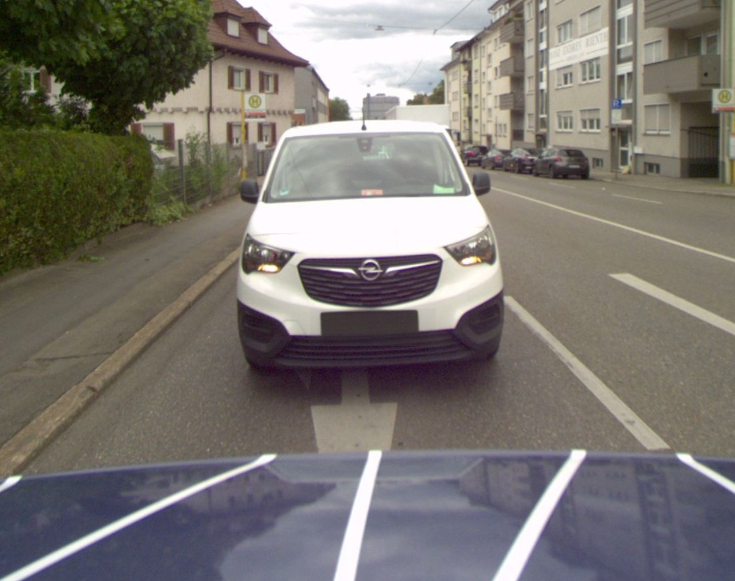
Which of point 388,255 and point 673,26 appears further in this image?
point 673,26

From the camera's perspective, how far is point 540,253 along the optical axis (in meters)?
8.89

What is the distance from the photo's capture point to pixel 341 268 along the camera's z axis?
3.63 meters

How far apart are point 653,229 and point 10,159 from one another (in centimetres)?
1021

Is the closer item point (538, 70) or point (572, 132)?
point (572, 132)

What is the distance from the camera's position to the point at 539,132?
1580 inches

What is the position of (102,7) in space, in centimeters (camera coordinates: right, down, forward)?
(-283, -297, 595)

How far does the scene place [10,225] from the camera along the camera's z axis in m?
6.39

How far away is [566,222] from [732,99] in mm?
11548

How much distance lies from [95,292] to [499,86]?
50.9 metres

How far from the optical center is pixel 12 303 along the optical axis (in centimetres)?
645

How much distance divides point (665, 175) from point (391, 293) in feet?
82.8

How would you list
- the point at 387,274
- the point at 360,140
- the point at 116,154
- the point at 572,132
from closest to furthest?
the point at 387,274 < the point at 360,140 < the point at 116,154 < the point at 572,132

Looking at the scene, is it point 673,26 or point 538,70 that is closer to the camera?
point 673,26

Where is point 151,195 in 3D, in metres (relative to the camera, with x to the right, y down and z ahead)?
(-3.90, -1.73, 10.82)

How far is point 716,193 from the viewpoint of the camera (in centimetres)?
1829

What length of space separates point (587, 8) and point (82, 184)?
31513 mm

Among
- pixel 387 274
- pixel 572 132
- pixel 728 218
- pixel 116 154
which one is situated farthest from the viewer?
pixel 572 132

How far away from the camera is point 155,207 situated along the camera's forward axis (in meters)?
12.3

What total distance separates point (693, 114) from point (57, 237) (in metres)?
23.7

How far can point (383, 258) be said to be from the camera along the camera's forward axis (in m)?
3.75

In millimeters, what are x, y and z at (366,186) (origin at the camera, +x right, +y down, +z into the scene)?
(-10, -1035, 5923)

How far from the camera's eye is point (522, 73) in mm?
44431
